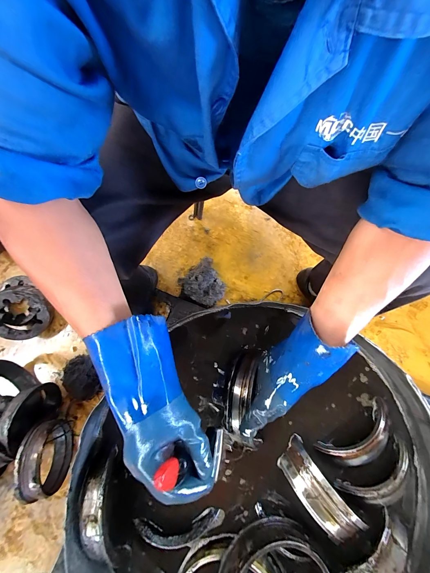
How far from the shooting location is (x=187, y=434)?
0.852 ft

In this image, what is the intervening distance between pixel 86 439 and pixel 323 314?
421 mm

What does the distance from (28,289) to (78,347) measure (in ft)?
0.803

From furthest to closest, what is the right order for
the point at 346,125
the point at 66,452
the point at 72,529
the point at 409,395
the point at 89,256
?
the point at 66,452 > the point at 409,395 > the point at 72,529 > the point at 89,256 > the point at 346,125

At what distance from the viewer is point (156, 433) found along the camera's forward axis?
0.249 meters

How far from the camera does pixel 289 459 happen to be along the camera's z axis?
410 mm

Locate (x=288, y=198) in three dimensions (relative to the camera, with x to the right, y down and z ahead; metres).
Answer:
(0.146, -0.173, 0.464)

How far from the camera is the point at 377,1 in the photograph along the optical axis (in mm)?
135

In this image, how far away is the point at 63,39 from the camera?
0.577 ft

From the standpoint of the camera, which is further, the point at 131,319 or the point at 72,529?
the point at 72,529

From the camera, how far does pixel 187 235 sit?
87.6 cm

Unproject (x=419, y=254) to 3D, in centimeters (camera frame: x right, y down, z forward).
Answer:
(23.6, -3.7, 27.0)

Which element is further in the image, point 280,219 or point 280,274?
point 280,274

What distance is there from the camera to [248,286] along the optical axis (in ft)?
2.727

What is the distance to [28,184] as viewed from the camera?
0.209 m

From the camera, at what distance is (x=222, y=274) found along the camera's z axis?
840mm

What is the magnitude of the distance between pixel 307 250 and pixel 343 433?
23.52 inches

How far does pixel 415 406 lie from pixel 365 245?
1.028 ft

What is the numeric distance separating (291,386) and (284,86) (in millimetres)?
328

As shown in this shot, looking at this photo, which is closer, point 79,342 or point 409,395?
point 409,395

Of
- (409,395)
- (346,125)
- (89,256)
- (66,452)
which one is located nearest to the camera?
(346,125)

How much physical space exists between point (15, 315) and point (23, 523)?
2.040 feet

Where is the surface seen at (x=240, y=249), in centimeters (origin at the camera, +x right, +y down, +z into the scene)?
(9.4, -13.7, 86.5)
